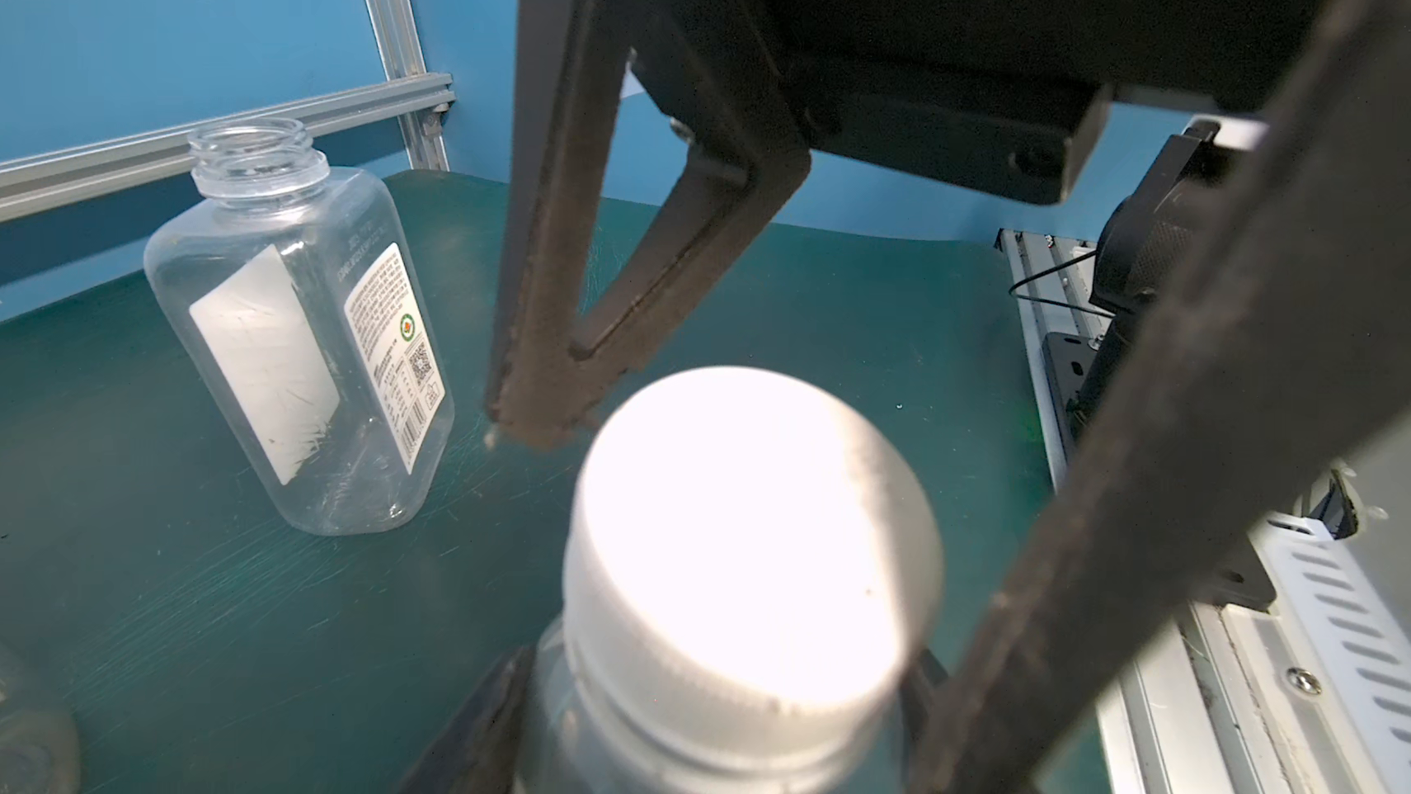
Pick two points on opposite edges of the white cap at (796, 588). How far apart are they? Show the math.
Actual span: about 4.1 cm
Edges: (574, 503), (925, 638)
Span in pixels = sqrt((925 - 574)^2 + (638 - 503)^2) = 376 px
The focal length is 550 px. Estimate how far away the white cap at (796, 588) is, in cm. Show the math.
Depth = focal length * actual span / span in pixels = 550 * 4.1 / 376 = 6.0 cm
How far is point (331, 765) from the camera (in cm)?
18.0
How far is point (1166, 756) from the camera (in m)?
0.191
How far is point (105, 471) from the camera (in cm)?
27.3
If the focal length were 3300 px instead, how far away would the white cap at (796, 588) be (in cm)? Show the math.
Depth = focal length * actual span / span in pixels = 3300 * 4.1 / 376 = 36.0 cm
